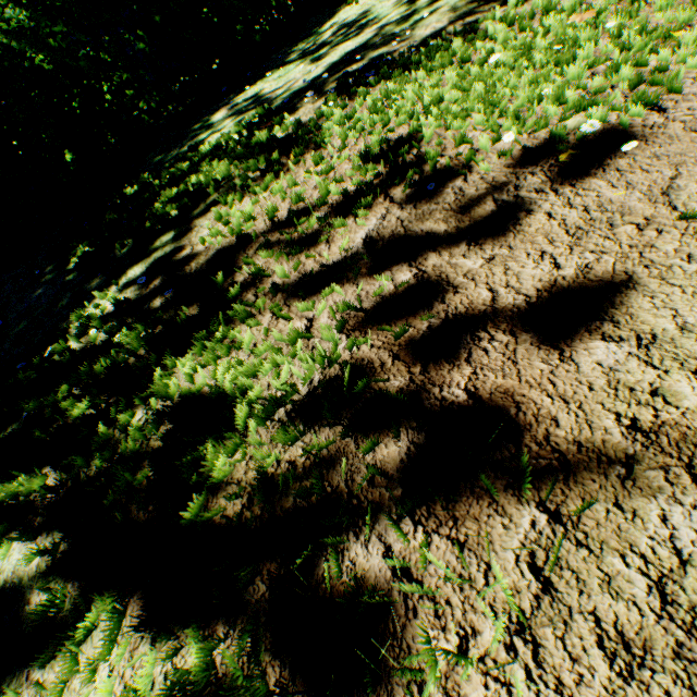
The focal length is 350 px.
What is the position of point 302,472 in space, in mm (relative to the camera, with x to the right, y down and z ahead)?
(-195, 521, 1469)

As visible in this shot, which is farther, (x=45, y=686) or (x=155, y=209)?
(x=155, y=209)

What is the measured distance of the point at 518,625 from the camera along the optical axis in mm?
979

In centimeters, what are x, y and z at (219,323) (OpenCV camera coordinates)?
(-83, -16, 223)

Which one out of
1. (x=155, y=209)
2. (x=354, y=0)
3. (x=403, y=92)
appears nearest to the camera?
(x=403, y=92)

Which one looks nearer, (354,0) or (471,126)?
(471,126)

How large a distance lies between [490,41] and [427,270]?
2.59 metres

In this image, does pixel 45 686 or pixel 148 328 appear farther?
pixel 148 328

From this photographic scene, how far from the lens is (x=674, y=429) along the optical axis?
42.9 inches

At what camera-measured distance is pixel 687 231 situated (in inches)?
55.8

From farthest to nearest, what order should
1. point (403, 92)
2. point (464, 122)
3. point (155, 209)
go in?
point (155, 209) → point (403, 92) → point (464, 122)

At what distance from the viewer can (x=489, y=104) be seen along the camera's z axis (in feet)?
7.84

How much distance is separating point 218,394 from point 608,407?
1.68m

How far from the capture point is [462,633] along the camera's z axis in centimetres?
101

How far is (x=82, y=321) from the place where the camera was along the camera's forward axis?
289 centimetres

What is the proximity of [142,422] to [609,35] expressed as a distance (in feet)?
12.6

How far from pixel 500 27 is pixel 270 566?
4.19 metres

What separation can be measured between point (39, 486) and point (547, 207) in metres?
3.01

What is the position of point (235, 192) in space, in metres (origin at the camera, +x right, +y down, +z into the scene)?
(-1.06, -1.47, 3.27)

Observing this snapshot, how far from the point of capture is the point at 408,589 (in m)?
1.07

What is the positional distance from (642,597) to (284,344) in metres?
1.68

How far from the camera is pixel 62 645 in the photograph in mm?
1360

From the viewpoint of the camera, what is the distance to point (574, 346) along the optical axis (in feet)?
4.47
